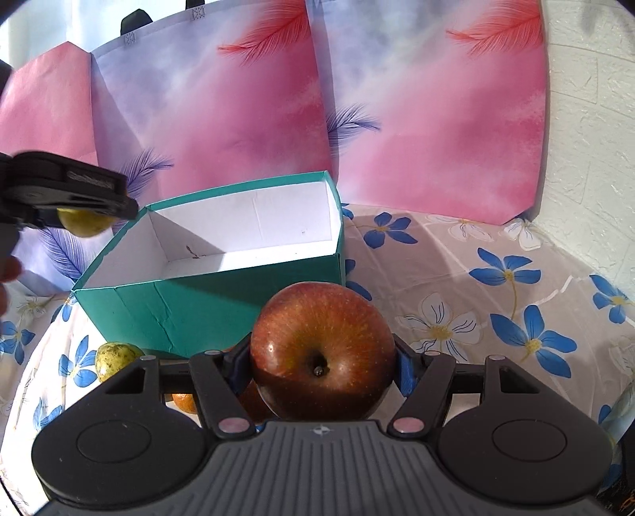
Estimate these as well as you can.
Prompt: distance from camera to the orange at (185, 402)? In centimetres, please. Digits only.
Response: 20.9

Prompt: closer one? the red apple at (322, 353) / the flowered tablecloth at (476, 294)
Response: red apple

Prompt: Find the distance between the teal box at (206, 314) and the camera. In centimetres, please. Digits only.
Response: 23.2

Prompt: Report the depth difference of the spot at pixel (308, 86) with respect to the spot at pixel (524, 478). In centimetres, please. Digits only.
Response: 37.6

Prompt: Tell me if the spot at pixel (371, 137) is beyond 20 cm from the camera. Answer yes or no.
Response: Yes

